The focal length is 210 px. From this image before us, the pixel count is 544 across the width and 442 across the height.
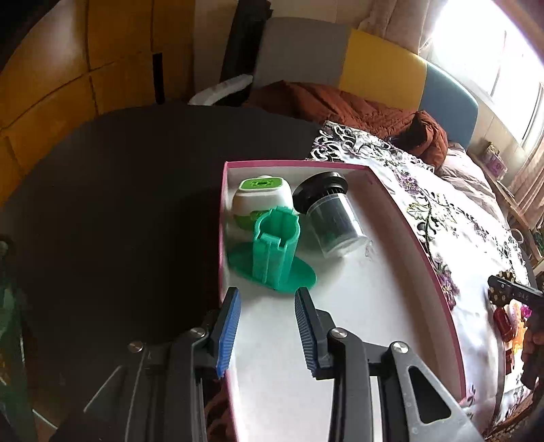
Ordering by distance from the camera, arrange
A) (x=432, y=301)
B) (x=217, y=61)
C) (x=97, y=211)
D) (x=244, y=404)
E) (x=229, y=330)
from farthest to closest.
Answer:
(x=217, y=61) > (x=97, y=211) > (x=432, y=301) > (x=244, y=404) > (x=229, y=330)

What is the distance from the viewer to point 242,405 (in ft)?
0.359

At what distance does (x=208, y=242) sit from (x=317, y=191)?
110 mm

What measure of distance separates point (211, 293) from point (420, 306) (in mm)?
202

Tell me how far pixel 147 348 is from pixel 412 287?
22.7 cm

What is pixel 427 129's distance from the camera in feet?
1.588

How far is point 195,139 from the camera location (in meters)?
0.306

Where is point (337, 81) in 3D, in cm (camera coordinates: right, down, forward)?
(29.8, -66.2, 67.2)

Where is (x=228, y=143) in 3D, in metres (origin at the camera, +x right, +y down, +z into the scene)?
(-0.062, -0.148, 0.303)

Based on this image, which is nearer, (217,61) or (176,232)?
(176,232)

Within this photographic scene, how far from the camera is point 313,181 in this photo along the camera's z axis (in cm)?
18.0

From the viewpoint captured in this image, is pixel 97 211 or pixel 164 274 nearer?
pixel 164 274

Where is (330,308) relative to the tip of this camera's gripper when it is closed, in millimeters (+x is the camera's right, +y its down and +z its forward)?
(52, 24, 30)

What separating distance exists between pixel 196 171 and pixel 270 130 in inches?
6.87

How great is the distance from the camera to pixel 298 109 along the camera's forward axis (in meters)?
0.571

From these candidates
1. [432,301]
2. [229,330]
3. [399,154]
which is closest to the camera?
[229,330]

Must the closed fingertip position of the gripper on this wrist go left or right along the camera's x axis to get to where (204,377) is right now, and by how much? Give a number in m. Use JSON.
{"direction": "left", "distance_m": 0.022}

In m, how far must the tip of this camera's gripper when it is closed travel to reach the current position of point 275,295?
0.037

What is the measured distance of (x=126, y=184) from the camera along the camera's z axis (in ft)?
0.755

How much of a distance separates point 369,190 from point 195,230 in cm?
21.7

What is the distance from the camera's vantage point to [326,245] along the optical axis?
0.172m

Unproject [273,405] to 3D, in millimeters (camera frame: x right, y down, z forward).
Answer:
(4, 118, 112)

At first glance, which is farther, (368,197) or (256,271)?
(368,197)

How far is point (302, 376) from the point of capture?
126mm

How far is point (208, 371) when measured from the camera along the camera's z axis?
0.060m

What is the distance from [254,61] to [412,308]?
107.9cm

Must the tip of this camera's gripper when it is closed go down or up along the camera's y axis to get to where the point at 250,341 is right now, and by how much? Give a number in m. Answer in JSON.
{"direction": "down", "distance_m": 0.042}
